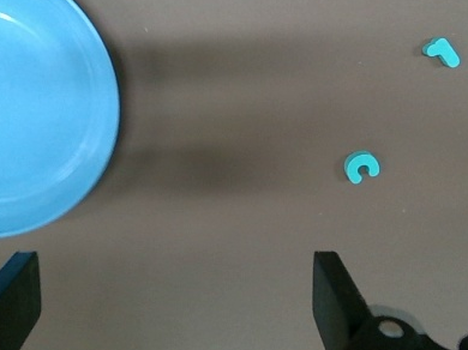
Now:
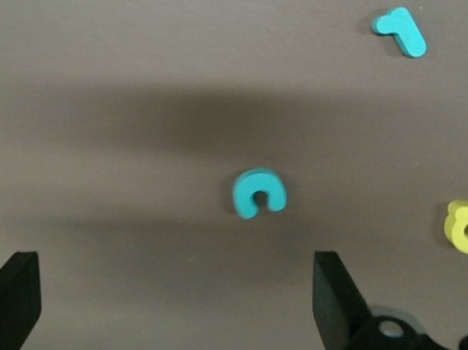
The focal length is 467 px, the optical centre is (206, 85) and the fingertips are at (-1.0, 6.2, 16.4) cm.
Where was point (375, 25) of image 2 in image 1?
[425, 51]
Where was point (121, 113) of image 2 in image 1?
[266, 125]
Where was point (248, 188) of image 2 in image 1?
[355, 165]
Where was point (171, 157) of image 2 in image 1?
[302, 151]
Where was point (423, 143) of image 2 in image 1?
[461, 119]
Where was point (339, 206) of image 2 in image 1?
[412, 167]
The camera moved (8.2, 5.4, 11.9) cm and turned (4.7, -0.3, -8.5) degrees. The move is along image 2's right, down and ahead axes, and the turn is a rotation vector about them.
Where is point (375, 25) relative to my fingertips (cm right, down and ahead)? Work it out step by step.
In image 1: (425, 51)
Lens distortion: small
With the camera's turn undone = (425, 51) rotated by (-4.7, 0.3, 8.5) degrees = (428, 122)
Shift in y = 122 - 25 = 97 px
Pixels from centre = 122 - 85 = 37 px
Depth = (focal length × move down - pixels from centre × move ahead) / shift = (467 × 5.4 - 37 × 11.9) / 97 = (2521.8 - 440.3) / 97 = 2081.5 / 97 = 21.5 cm
Right of the camera = (x - centre x) × depth / focal length = (375 - 206) × 21.5 / 467 = 7.8 cm
Down from the camera = (y - centre y) × depth / focal length = (25 - 85) × 21.5 / 467 = -2.8 cm
Offset = (right, down, depth) - fingertips = (7.8, -2.8, 21.5) - (-1.0, 6.2, 16.4) = (8.8, -9.0, 5.1) cm
Between the fingers? no
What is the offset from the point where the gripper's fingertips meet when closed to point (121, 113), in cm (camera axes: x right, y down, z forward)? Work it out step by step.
In image 1: (266, 125)
Lens distortion: small
With the camera's turn undone = (266, 125) rotated by (-4.7, 0.3, 8.5) degrees = (260, 173)
Shift in x = 260 - 121 = 139 px
Pixels from centre = 260 - 206 = 54 px
Depth = (focal length × move right - pixels from centre × move ahead) / shift = (467 × 8.2 - 54 × 11.9) / 139 = (3829.4 - 642.6) / 139 = 3186.8 / 139 = 22.9 cm
Right of the camera = (x - centre x) × depth / focal length = (121 - 206) × 22.9 / 467 = -4.2 cm
Down from the camera = (y - centre y) × depth / focal length = (113 - 85) × 22.9 / 467 = 1.4 cm
Offset = (right, down, depth) - fingertips = (-4.2, 1.4, 22.9) - (-1.0, 6.2, 16.4) = (-3.2, -4.8, 6.5) cm
Between the fingers? no
